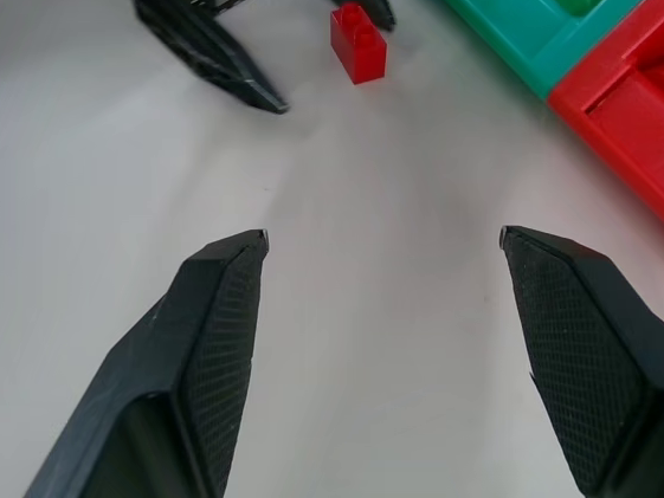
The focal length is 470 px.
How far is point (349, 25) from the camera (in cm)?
21.1
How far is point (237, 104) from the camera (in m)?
0.208
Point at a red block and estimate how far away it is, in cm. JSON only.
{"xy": [359, 43], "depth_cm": 20.7}
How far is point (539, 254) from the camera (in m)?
0.085
